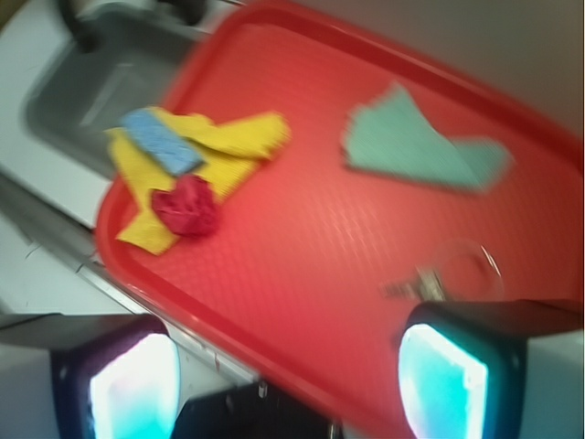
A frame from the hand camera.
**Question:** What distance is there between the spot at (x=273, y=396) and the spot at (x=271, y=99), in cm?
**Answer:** 25 centimeters

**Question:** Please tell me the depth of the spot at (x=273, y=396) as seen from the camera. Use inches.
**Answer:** 9 inches

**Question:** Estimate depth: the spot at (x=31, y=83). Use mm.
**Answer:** 302 millimeters

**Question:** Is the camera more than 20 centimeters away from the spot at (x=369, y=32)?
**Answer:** yes

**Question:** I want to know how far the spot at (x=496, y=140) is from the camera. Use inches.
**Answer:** 10 inches

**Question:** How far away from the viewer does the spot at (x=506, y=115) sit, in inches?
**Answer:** 10 inches

